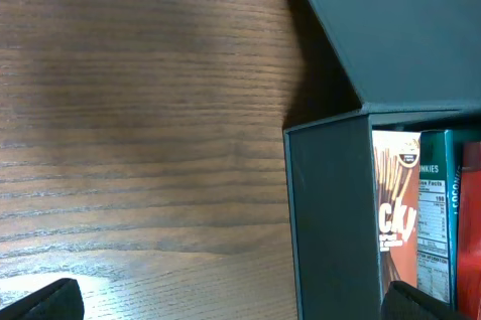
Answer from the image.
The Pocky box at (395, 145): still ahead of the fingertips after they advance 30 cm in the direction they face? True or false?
False
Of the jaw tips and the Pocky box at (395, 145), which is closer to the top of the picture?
The Pocky box at (395, 145)
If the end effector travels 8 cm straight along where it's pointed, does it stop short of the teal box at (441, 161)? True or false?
True
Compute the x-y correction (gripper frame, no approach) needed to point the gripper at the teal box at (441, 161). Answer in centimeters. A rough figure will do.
16 cm right; 2 cm down
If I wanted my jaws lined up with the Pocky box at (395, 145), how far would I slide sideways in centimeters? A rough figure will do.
12 cm right
